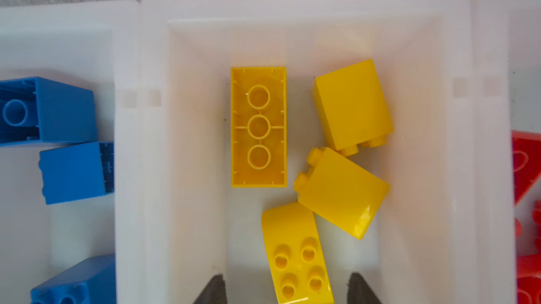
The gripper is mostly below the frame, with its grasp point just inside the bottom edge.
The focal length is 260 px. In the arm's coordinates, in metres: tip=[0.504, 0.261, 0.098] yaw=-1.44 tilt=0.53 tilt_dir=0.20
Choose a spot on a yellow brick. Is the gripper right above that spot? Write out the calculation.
Yellow brick: at (289, 225)
Spot straight below the gripper: (286, 240)
Gap right in the image: about 0.002 m
Gap up in the image: about 0.008 m
Image right, in the arm's axes = (cos(yaw), sin(yaw)) = (cos(-1.44), sin(-1.44)) = (0.130, -0.991)
Image up, in the arm's axes = (-sin(yaw), cos(yaw)) = (0.991, 0.130)
Move = gap right * image right + gap up * image up = 0.002 * (0.130, -0.991) + 0.008 * (0.991, 0.130) = (0.008, -0.001) m
New position = tip + move = (0.504, 0.261) + (0.008, -0.001) = (0.512, 0.260) m
Distance to move = sqrt(0.008^2 + (-0.001)^2) = 0.008 m
Lined up (within 0.02 m)? 0.008 < 0.02, so yes
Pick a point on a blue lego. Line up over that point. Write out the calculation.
Blue lego: at (76, 167)
Spot straight below the gripper: (286, 240)
Gap right in the image: about -0.130 m
Gap up in the image: about 0.040 m
Image right, in the arm's axes = (cos(yaw), sin(yaw)) = (cos(-1.44), sin(-1.44)) = (0.130, -0.991)
Image up, in the arm's axes = (-sin(yaw), cos(yaw)) = (0.991, 0.130)
Move = gap right * image right + gap up * image up = -0.130 * (0.130, -0.991) + 0.040 * (0.991, 0.130) = (0.023, 0.134) m
New position = tip + move = (0.504, 0.261) + (0.023, 0.134) = (0.527, 0.395) m
Distance to move = sqrt(0.023^2 + 0.134^2) = 0.136 m
Lined up before moving (within 0.02 m)? 0.136 >= 0.02, so no
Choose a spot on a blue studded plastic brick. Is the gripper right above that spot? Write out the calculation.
Blue studded plastic brick: at (34, 109)
Spot straight below the gripper: (286, 240)
Gap right in the image: about -0.134 m
Gap up in the image: about 0.070 m
Image right, in the arm's axes = (cos(yaw), sin(yaw)) = (cos(-1.44), sin(-1.44)) = (0.130, -0.991)
Image up, in the arm's axes = (-sin(yaw), cos(yaw)) = (0.991, 0.130)
Move = gap right * image right + gap up * image up = -0.134 * (0.130, -0.991) + 0.070 * (0.991, 0.130) = (0.052, 0.142) m
New position = tip + move = (0.504, 0.261) + (0.052, 0.142) = (0.556, 0.403) m
Distance to move = sqrt(0.052^2 + 0.142^2) = 0.151 m
Lined up (within 0.02 m)? 0.151 >= 0.02, so no
